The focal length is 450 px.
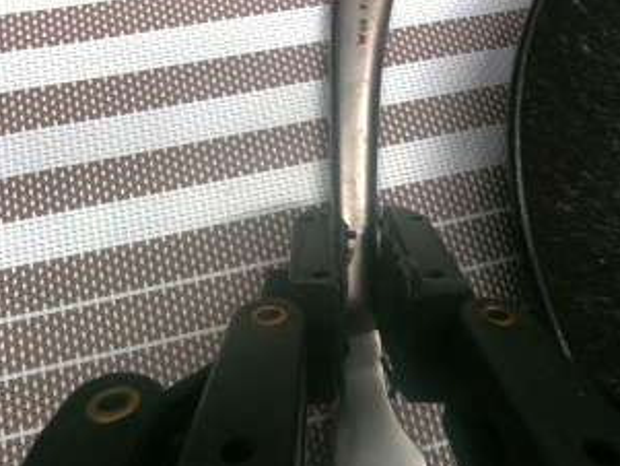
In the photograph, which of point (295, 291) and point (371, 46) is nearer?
point (295, 291)

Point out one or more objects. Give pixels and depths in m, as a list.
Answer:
- striped placemat [134, 190]: 0.112 m
- silver knife [353, 116]: 0.098 m

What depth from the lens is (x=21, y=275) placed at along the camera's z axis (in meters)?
0.107

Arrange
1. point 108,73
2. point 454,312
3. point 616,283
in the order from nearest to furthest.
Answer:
point 454,312
point 616,283
point 108,73

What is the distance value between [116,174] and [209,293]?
0.126ft

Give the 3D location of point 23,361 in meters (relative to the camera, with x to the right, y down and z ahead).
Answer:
(-0.066, 0.029, 0.103)

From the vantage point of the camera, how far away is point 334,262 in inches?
3.19

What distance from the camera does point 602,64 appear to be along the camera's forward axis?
4.25 inches

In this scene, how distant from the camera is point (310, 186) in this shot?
11.4cm

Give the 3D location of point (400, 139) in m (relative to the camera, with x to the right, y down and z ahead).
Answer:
(0.024, -0.025, 0.119)

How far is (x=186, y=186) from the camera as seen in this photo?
0.113 meters

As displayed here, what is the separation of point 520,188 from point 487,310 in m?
0.035

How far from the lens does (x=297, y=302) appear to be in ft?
0.249

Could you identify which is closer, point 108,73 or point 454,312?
point 454,312

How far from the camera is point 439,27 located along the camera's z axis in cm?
12.6

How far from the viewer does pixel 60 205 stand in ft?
0.363

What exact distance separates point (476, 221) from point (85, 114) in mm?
105

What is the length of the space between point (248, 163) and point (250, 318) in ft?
0.179
